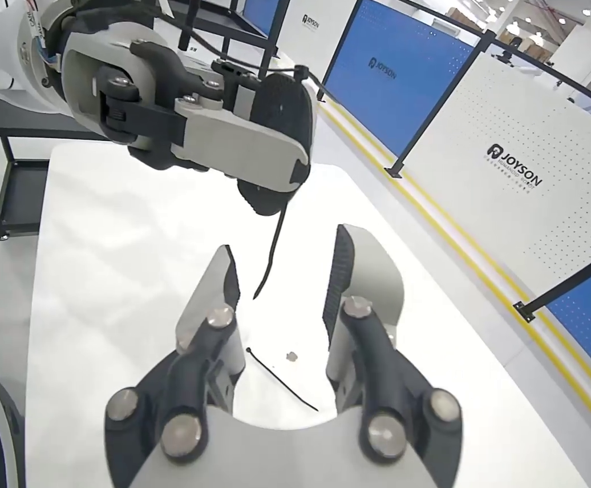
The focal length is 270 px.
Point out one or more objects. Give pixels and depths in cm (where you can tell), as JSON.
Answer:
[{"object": "table", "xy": [111, 277], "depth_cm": 29.8}, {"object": "thin black plastic zip tie", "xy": [279, 226]}]

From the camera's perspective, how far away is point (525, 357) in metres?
1.520

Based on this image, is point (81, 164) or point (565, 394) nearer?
point (81, 164)

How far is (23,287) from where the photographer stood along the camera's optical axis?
771mm

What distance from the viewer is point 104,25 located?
13.4 cm

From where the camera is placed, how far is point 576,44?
7.112ft

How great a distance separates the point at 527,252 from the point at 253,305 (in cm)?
118.3

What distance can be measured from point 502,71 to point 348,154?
0.813 meters

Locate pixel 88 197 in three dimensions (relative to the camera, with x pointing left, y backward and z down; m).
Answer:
(0.255, -0.340, -0.057)

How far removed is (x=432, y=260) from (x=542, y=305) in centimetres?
46.4

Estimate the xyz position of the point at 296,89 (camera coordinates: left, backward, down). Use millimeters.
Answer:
(0, -107, -62)

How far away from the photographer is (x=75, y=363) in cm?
24.3

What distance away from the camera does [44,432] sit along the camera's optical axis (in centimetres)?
20.8

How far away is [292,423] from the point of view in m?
0.286

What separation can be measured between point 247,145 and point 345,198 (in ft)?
1.576

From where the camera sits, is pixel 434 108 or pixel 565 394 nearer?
pixel 434 108

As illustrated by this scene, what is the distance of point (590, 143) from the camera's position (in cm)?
85.6

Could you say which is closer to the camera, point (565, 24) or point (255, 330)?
point (255, 330)
